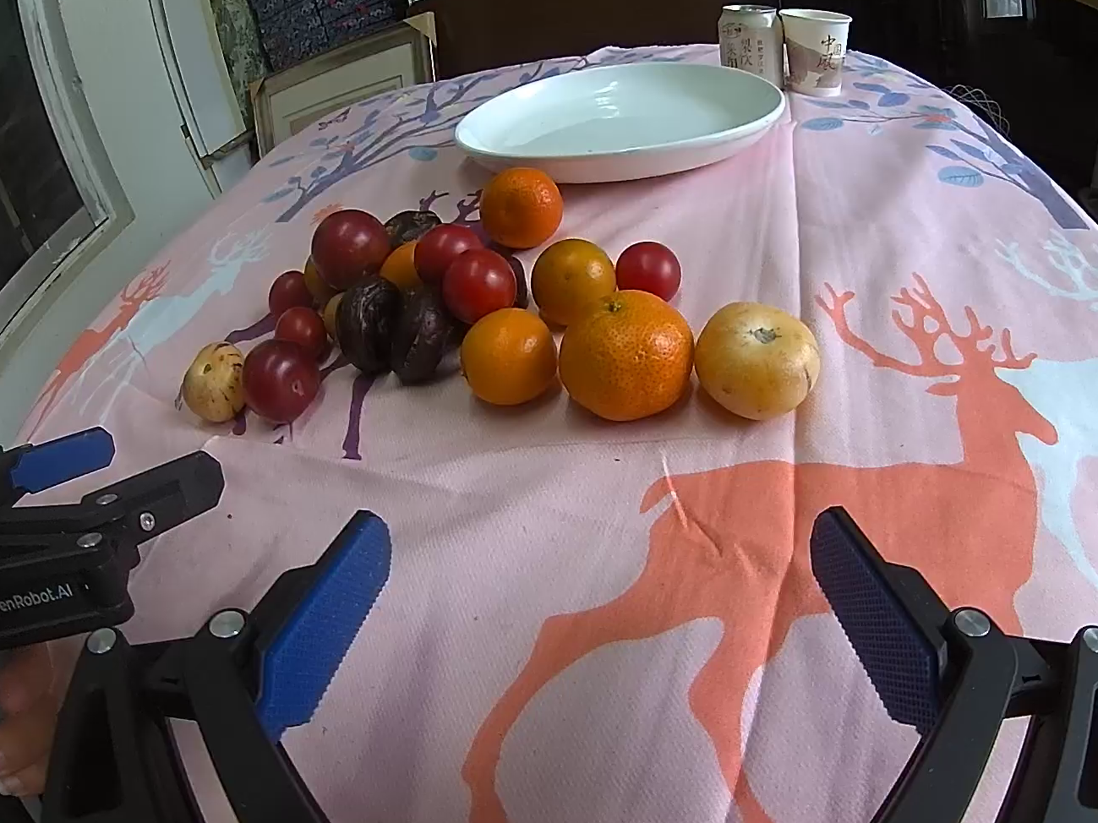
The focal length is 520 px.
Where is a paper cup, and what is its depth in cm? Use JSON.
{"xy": [812, 33], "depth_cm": 38.2}
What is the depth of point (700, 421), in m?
0.180
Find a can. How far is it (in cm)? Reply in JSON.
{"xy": [751, 29], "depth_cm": 39.9}
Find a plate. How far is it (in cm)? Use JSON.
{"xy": [630, 121], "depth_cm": 40.6}
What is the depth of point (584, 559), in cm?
14.6
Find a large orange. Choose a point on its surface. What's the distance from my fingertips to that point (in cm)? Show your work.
Where the fingertips would meet: at (607, 511), depth ≈ 12.9 cm
Large orange: at (625, 365), depth ≈ 16.8 cm
Ahead = object depth - fingertip depth = 16.8 - 12.9 = 3.9 cm
Right of the fingertips ≈ 0.6 cm
Down from the fingertips ≈ -3.7 cm
Total distance = √(ahead² + right² + down²) = √(3.9² + 0.6² + (-3.7)²) = 5.4 cm
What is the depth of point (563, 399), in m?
0.197
